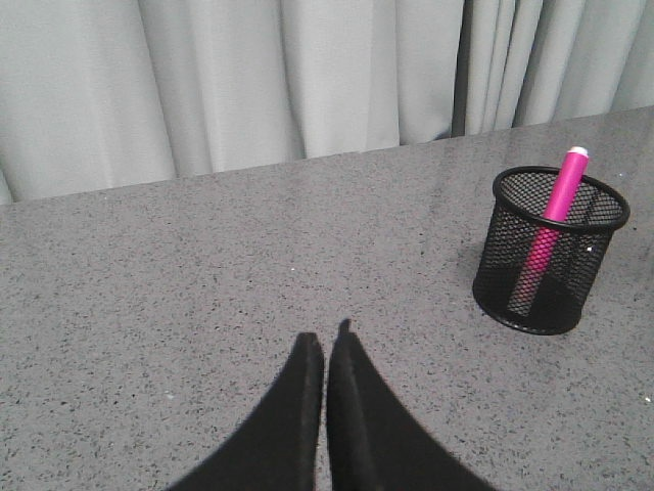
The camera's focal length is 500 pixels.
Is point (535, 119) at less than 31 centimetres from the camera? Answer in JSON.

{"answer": false}

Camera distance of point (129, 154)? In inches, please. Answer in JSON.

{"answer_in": 20.6}

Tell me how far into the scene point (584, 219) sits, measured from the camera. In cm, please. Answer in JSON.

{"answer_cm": 37.5}

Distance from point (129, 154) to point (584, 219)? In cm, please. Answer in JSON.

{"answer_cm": 42.6}

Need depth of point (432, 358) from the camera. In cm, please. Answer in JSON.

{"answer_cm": 35.2}

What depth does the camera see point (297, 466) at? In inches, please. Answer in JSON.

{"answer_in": 2.5}

